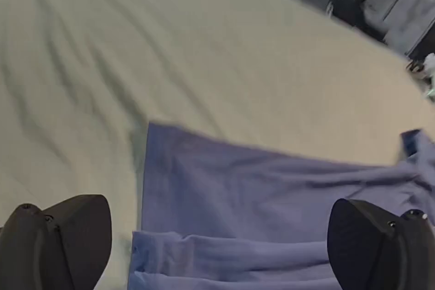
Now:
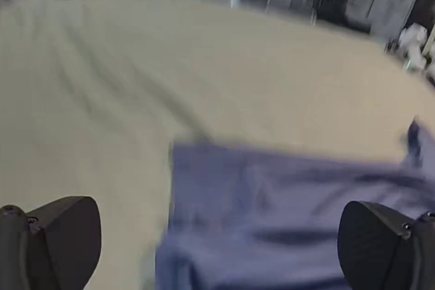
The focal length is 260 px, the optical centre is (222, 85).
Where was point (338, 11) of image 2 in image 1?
[357, 9]
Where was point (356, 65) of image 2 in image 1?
[380, 84]
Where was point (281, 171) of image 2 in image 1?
[280, 252]
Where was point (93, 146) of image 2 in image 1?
[11, 177]
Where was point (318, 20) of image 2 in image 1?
[333, 15]
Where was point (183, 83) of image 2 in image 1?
[164, 84]
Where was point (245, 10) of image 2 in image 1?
out of view
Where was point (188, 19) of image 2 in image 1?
out of view
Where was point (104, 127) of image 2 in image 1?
[31, 146]
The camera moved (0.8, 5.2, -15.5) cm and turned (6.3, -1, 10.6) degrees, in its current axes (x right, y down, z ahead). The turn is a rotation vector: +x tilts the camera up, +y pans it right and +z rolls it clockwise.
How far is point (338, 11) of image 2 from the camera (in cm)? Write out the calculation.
Same point in image 1: (357, 9)
Lens distortion: too large to triangulate
Depth ≈ 253.1 cm
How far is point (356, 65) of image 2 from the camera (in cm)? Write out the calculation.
Same point in image 1: (380, 84)
Lens distortion: too large to triangulate
Depth ≈ 80.6 cm
